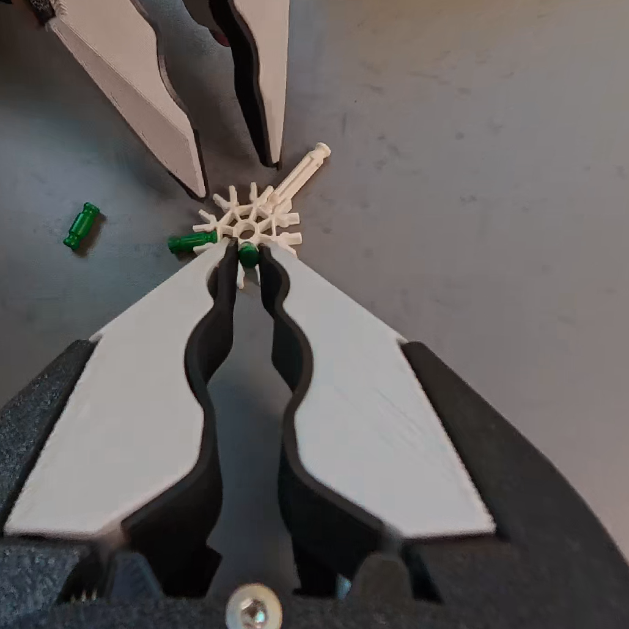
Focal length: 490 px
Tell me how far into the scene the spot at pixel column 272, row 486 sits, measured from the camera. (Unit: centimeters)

15.1 centimeters

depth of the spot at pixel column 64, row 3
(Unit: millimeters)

112 millimeters

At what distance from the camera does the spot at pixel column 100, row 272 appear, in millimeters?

171 millimeters

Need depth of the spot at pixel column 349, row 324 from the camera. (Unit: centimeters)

10.3 centimeters

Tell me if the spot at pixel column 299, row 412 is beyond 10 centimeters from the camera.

no

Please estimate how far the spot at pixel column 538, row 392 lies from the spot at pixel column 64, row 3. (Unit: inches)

6.6 inches

